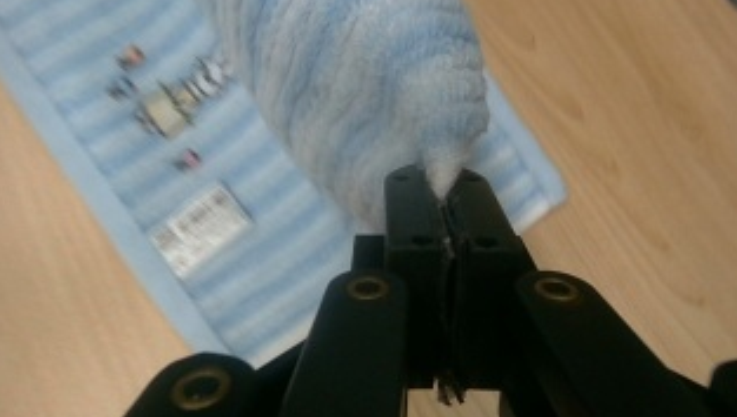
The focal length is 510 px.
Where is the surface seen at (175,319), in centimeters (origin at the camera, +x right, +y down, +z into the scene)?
(-8.8, 5.0, 23.6)

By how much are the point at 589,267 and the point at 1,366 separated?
280 mm

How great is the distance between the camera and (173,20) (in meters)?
0.266

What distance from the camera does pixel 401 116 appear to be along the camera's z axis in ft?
0.410

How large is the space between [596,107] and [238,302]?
0.736 feet

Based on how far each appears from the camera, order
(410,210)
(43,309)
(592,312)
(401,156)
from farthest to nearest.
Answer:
(43,309) → (401,156) → (410,210) → (592,312)

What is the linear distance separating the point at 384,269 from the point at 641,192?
0.829ft

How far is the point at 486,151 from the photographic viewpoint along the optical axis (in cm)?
27.5

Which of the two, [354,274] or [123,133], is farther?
[123,133]

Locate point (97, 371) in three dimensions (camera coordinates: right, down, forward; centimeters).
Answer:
(-11.8, 7.1, 22.7)

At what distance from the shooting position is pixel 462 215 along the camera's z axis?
3.56 inches

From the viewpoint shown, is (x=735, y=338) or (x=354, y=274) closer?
(x=354, y=274)

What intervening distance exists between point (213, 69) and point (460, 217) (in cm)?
21.2

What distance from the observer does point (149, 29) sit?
10.36 inches

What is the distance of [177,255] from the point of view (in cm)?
24.2

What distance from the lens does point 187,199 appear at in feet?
0.813

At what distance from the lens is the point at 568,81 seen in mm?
293

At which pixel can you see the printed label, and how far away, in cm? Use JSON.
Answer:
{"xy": [201, 222], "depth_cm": 24.7}
